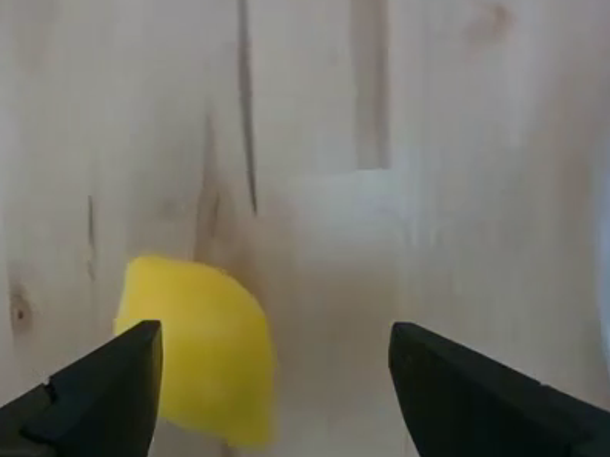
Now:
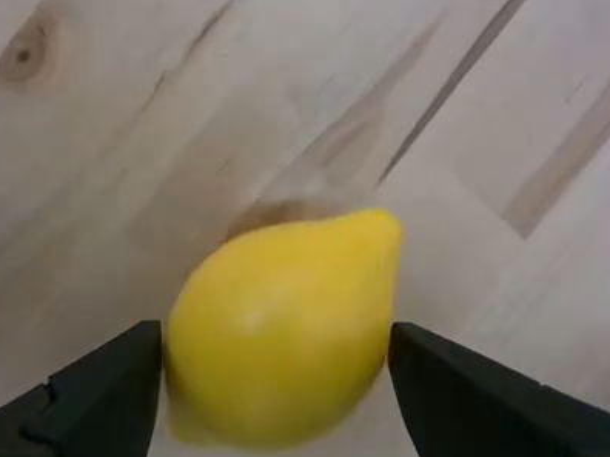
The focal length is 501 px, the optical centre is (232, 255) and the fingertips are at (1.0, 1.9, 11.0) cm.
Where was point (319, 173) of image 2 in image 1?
[214, 240]
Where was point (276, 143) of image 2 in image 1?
[177, 249]
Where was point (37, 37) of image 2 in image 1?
[20, 300]
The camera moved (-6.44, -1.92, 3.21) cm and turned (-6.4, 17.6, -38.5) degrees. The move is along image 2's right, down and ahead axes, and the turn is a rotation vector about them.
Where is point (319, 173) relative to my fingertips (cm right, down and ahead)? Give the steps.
Same point in image 1: (214, 240)
Lens distortion: small
Corrected for the turn = (214, 240) rotated by (6.4, -17.6, 38.5) degrees = (98, 124)
Disparity in x = 98 - 319 = -221 px
Pixels from centre = 98 - 232 = -134 px
Depth = (focal length × move right - pixels from centre × move ahead) / disparity = (501 × (-6.44) - (-134) × 3.21) / (-221) = (-3226.44 - (-430.14)) / (-221) = -2796.3 / (-221) = 12.7 cm
Right of the camera = (x - centre x) × depth / focal length = (319 - 232) × 12.7 / 501 = 2.2 cm
Down from the camera = (y - centre y) × depth / focal length = (173 - 255) × 12.7 / 501 = -2.1 cm
Offset = (right, down, depth) - fingertips = (2.2, -2.1, 12.7) - (1.0, 1.9, 11.0) = (1.2, -4.0, 1.7) cm
Between the fingers? no
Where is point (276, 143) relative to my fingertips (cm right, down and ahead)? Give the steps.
Same point in image 1: (177, 249)
Lens distortion: small
Corrected for the turn = (177, 249) rotated by (6.4, -17.6, 38.5) degrees = (58, 104)
Disparity in x = 58 - 276 = -218 px
Pixels from centre = 58 - 232 = -174 px
Depth = (focal length × move right - pixels from centre × move ahead) / disparity = (501 × (-6.44) - (-174) × 3.21) / (-218) = (-3226.44 - (-558.54)) / (-218) = -2667.9 / (-218) = 12.2 cm
Right of the camera = (x - centre x) × depth / focal length = (276 - 232) × 12.2 / 501 = 1.1 cm
Down from the camera = (y - centre y) × depth / focal length = (143 - 255) × 12.2 / 501 = -2.7 cm
Offset = (right, down, depth) - fingertips = (1.1, -2.7, 12.2) - (1.0, 1.9, 11.0) = (0.1, -4.6, 1.2) cm
Between the fingers? no
